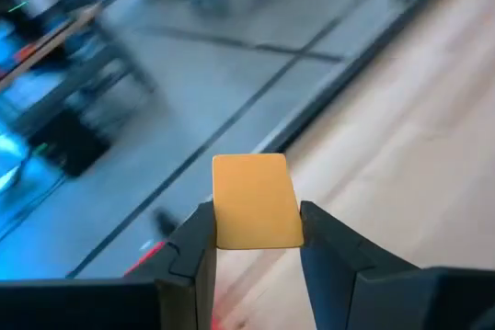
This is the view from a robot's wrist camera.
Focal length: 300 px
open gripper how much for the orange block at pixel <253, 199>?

2.9 centimeters

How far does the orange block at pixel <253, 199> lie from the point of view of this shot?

10.4 centimeters

